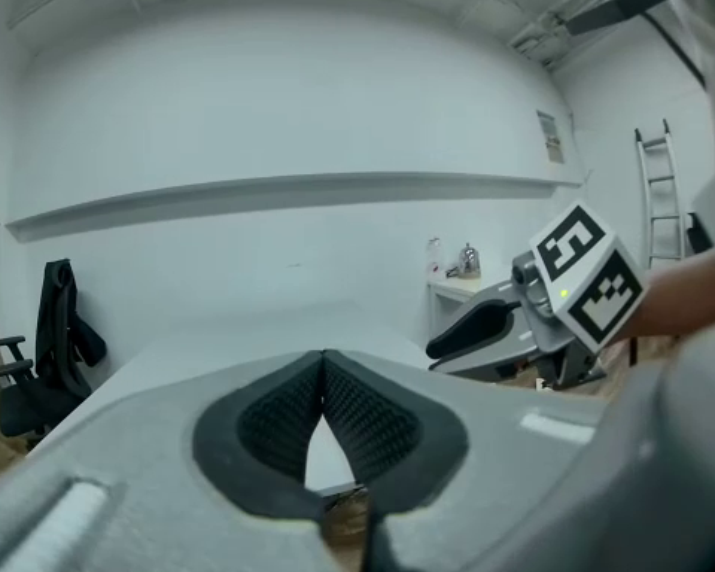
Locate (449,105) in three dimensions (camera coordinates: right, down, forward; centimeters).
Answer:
(71.0, -125.5, 127.1)

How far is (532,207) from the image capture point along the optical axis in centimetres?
183.3

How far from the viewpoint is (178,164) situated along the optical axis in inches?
33.45

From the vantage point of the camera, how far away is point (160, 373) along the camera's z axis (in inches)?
21.86

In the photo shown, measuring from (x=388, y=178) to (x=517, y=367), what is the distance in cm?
138.2

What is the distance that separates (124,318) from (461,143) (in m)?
2.582

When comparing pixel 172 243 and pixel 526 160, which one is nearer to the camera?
pixel 172 243

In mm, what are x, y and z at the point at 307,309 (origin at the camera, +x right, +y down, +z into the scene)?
(-273, 132, 1235)

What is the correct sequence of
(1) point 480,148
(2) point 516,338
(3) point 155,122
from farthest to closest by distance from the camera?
(1) point 480,148 → (3) point 155,122 → (2) point 516,338

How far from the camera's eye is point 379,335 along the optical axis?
2.798 ft

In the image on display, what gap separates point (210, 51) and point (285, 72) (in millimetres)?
528

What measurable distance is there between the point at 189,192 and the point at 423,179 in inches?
59.93

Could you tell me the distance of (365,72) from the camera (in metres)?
1.055

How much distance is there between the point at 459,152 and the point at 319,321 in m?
1.420

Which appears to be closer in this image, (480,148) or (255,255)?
(255,255)

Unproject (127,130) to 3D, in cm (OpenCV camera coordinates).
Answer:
(-130.8, -85.1, 68.9)

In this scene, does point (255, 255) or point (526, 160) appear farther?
point (526, 160)

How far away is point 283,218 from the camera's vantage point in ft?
4.008

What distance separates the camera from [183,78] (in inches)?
28.62

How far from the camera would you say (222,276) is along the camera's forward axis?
117.8cm

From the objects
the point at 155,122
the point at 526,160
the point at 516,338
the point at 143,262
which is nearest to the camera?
the point at 516,338

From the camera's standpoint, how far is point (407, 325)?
1601mm

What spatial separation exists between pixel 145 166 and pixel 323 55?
1284mm
